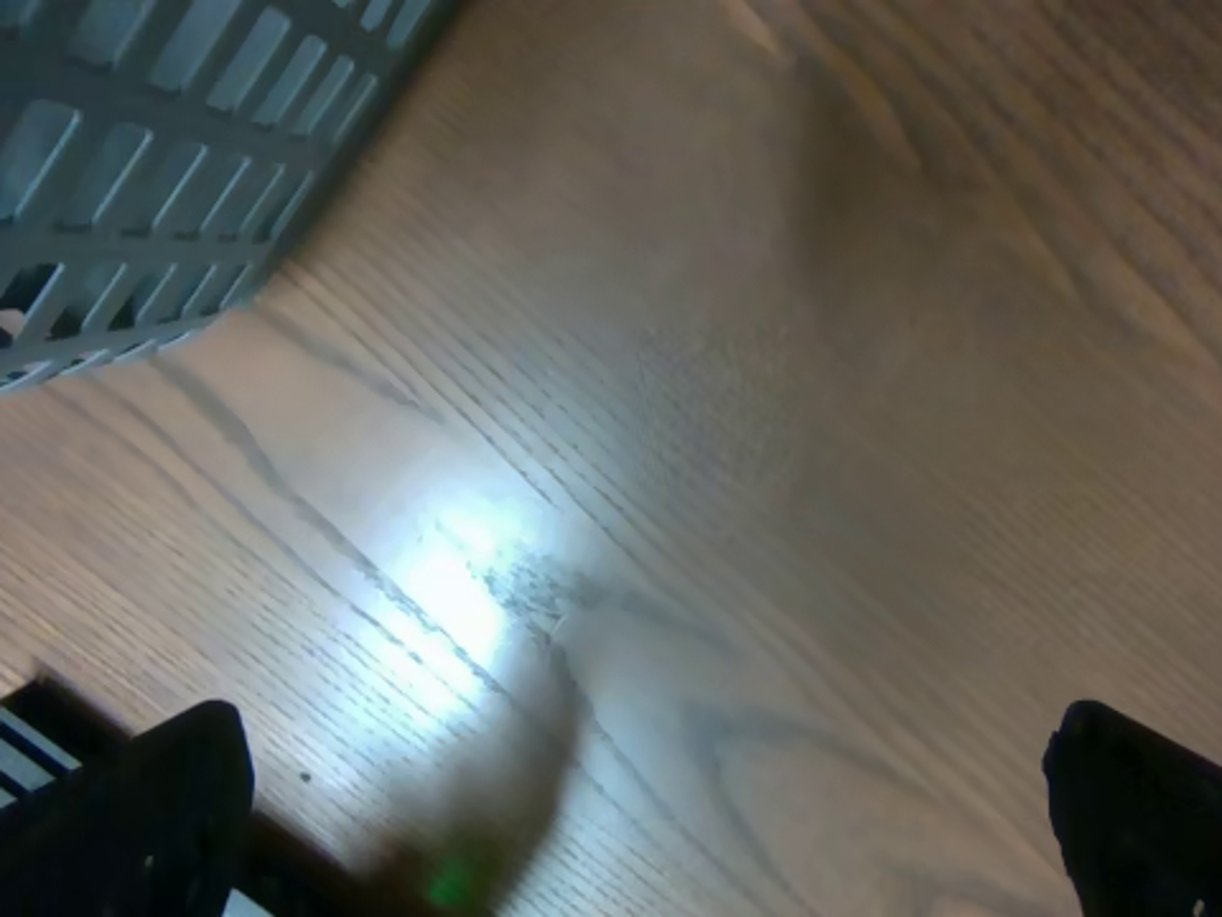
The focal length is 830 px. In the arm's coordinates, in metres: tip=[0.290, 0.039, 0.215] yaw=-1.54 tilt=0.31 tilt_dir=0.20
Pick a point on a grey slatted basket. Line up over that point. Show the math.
Grey slatted basket: pixel (87, 151)
Where the gripper would land: (669, 459)
Error right in the picture ≈ -0.116 m
Error up in the picture ≈ 0.084 m
Picture right, in the arm's axes = (cos(yaw), sin(yaw)) = (cos(-1.54), sin(-1.54)) = (0.031, -1.000)
Picture up, in the arm's axes = (-sin(yaw), cos(yaw)) = (1.000, 0.031)
Move = error right × picture right + error up × picture up = -0.116 × (0.031, -1.000) + 0.084 × (1.000, 0.031) = (0.080, 0.119) m
Goal = tip + move = (0.290, 0.039) + (0.080, 0.119) = (0.370, 0.158) m
Distance to move = √(0.080² + 0.119²) = 0.143 m
Lined up already (within 0.02 m)? 0.143 ≥ 0.02, so no
